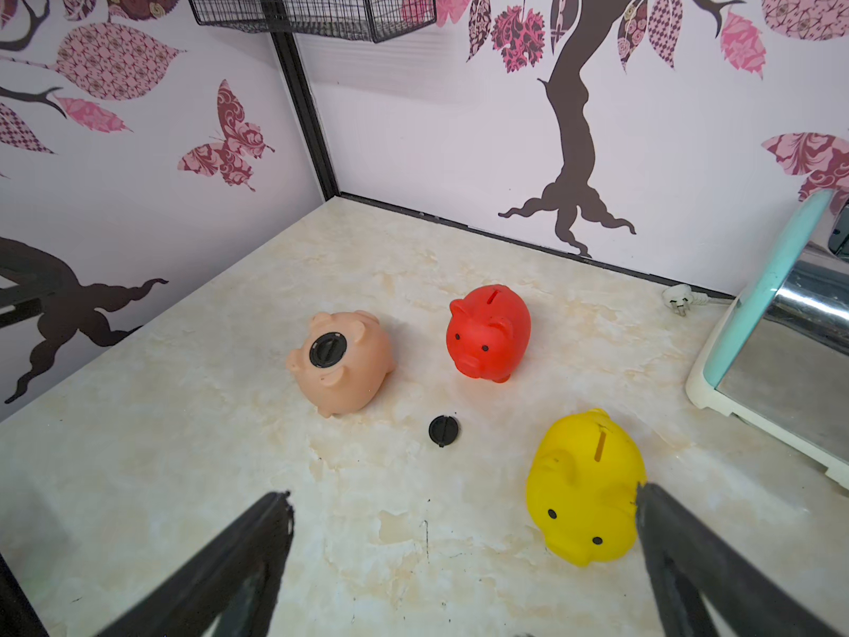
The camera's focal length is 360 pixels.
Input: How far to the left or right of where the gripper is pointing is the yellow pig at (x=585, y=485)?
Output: 98 millimeters right.
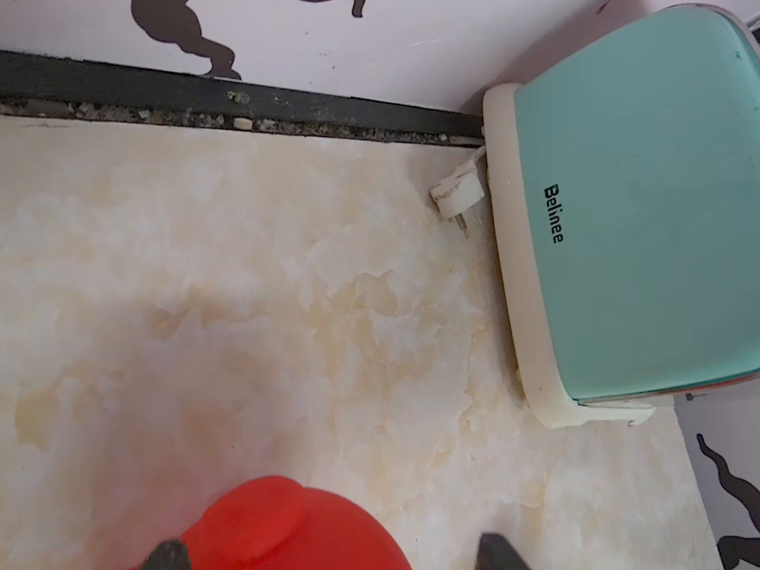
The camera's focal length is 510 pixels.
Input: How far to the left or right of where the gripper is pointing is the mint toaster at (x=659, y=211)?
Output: 219 millimeters right.
